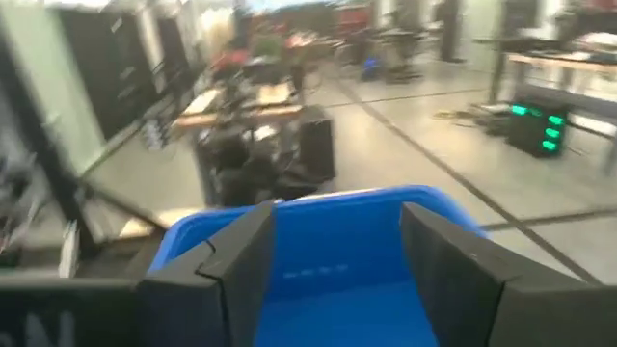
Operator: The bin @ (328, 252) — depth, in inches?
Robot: About 21 inches from the camera.
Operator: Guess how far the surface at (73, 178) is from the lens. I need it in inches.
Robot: I'd estimate 26 inches.
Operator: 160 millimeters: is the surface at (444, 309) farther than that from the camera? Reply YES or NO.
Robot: NO.
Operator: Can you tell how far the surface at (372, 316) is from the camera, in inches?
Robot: That's 21 inches.
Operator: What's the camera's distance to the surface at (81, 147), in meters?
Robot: Its depth is about 3.34 meters.
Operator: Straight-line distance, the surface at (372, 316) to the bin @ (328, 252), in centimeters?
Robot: Straight line: 13 centimeters.
